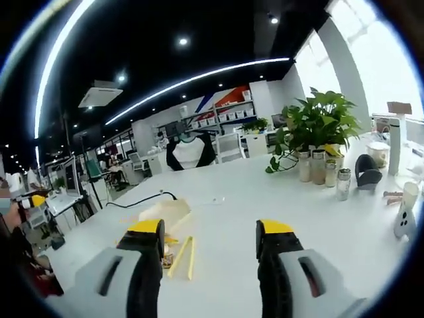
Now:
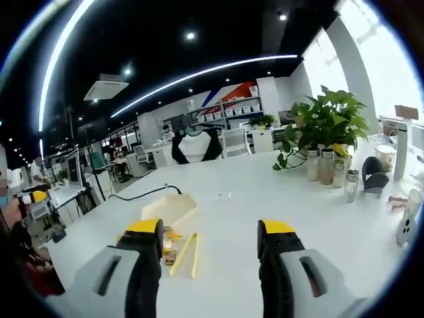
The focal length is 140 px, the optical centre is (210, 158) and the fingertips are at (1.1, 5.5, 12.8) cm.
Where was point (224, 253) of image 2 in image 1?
[219, 255]
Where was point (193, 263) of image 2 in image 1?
[189, 266]
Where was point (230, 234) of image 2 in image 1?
[224, 236]
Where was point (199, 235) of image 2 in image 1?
[194, 239]
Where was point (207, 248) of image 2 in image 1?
[202, 251]
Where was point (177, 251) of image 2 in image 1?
[173, 255]
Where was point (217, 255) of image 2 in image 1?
[212, 257]
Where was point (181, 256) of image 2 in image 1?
[177, 259]
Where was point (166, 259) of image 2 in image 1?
[164, 262]
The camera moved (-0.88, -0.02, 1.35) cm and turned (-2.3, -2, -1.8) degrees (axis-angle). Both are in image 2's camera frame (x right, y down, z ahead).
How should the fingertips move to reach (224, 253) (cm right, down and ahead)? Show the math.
Same point in image 1: (219, 255)
Lens distortion: too large to triangulate
Estimated depth ≈ 25.3 cm
Right of the camera ≈ 3.1 cm
Down from the camera ≈ 20.9 cm
Offset = (right, down, depth) − fingertips = (3.1, 20.9, 25.3) − (1.1, 5.5, 12.8) = (2.0, 15.4, 12.5) cm
Would closing now pinch that exact spot? no
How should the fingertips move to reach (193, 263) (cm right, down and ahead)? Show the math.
Same point in image 1: (189, 266)
Lens distortion: too large to triangulate
Estimated depth ≈ 23.4 cm
Right of the camera ≈ -3.5 cm
Down from the camera ≈ 22.6 cm
Offset = (right, down, depth) − fingertips = (-3.5, 22.6, 23.4) − (1.1, 5.5, 12.8) = (-4.6, 17.1, 10.6) cm
Would closing now pinch that exact spot? no
